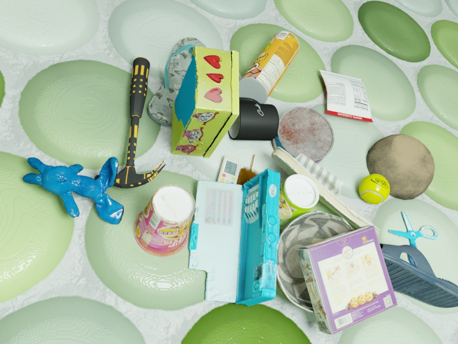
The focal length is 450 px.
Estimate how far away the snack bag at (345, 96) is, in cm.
113.2
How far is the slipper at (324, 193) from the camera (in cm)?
90.4
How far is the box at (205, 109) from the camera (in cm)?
81.4
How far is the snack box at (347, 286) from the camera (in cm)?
76.8
